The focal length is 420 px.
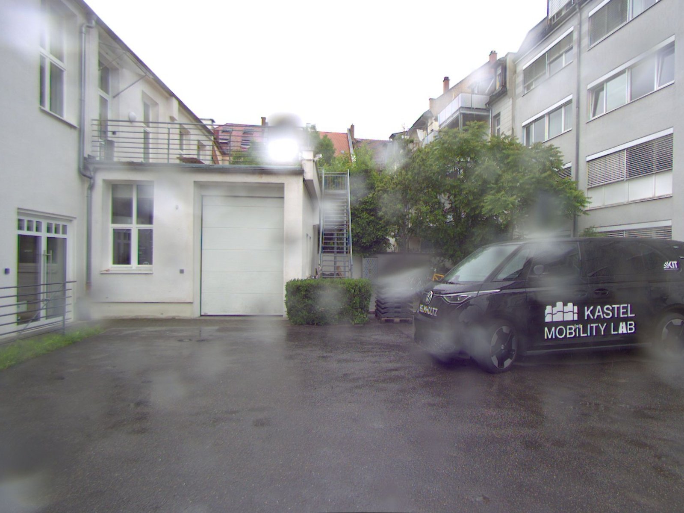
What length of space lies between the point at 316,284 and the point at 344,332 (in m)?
1.26

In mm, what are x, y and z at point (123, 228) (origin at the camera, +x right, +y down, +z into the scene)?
(-6256, -757, 12586)

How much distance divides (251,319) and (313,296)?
1892mm

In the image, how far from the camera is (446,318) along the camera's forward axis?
18.9 feet

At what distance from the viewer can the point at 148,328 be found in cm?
1166

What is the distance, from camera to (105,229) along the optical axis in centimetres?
1206

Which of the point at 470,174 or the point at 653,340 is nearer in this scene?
the point at 653,340

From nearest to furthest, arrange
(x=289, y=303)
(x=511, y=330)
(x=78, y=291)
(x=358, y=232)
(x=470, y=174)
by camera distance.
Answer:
1. (x=511, y=330)
2. (x=289, y=303)
3. (x=78, y=291)
4. (x=470, y=174)
5. (x=358, y=232)

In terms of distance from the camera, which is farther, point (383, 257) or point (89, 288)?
point (383, 257)

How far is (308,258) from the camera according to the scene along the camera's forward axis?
16469 mm

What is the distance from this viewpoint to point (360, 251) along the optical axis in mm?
23010

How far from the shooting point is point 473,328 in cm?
599

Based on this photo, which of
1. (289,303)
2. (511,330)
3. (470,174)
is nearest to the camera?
(511,330)

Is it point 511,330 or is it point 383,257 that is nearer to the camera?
point 511,330

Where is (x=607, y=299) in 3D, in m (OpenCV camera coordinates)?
(3.89, 0.60, 5.91)

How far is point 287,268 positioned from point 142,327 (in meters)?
4.13

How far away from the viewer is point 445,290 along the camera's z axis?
6071 millimetres

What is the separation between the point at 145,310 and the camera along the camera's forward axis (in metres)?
11.7

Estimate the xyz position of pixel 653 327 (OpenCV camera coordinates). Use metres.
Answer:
(4.80, 1.05, 6.17)

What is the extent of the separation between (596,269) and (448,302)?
85.8 inches

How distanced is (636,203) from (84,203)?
18168mm

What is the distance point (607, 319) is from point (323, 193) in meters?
17.6

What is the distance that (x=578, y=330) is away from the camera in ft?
19.5
